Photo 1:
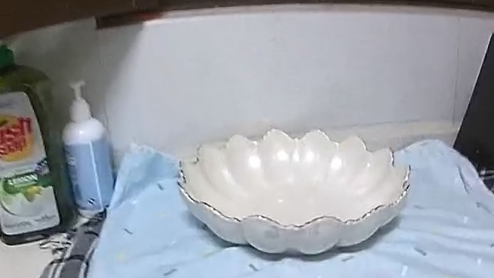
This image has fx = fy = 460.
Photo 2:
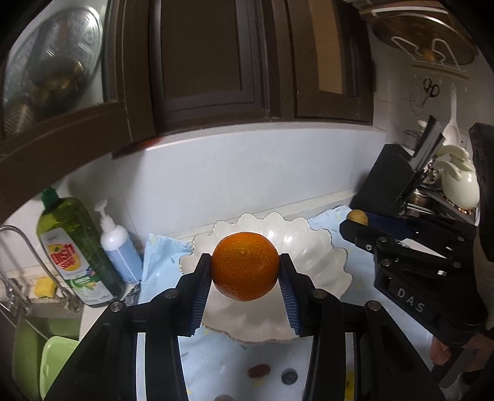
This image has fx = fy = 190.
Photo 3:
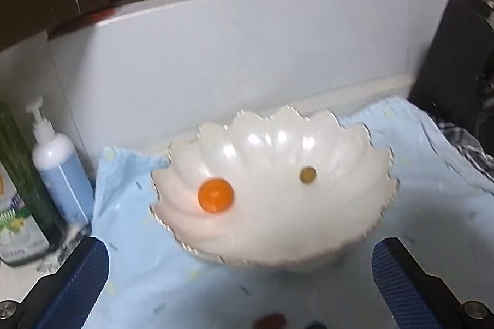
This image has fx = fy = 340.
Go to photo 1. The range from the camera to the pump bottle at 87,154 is 0.59 m.
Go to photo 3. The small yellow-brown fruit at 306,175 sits 0.43 m from the camera.
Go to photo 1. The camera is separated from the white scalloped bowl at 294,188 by 0.64 m.
